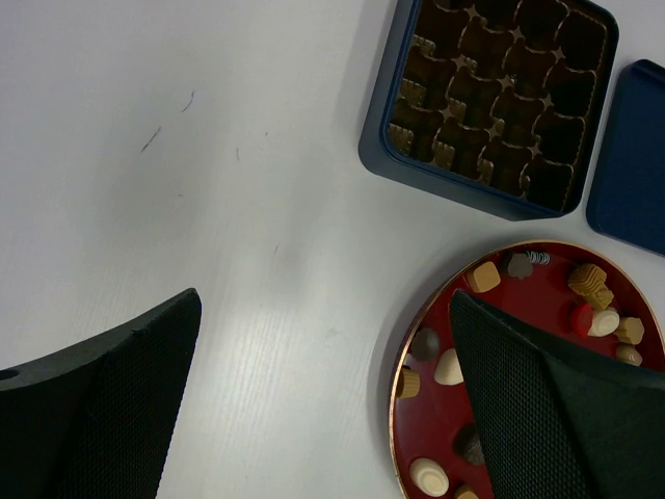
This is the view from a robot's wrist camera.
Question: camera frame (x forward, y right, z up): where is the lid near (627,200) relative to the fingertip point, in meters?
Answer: (0.272, 0.310, 0.072)

